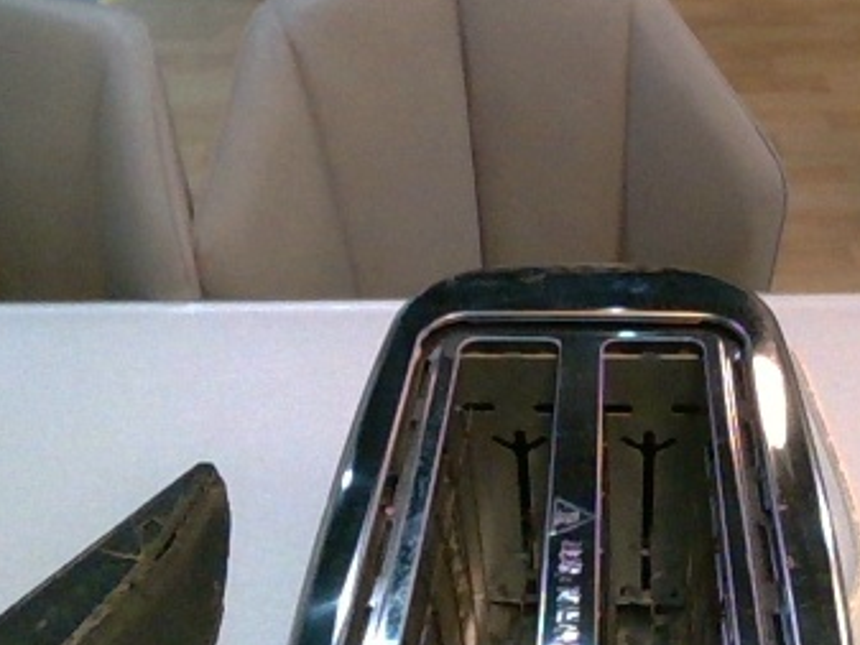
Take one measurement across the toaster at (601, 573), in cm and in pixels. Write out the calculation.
Real size: about 15.1 cm
Opposite edges: (307, 573), (843, 573)
Size in the image = 843 - 307 = 536 px
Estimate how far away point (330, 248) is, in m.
0.858
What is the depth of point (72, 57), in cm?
81.0
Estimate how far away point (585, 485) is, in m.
0.309
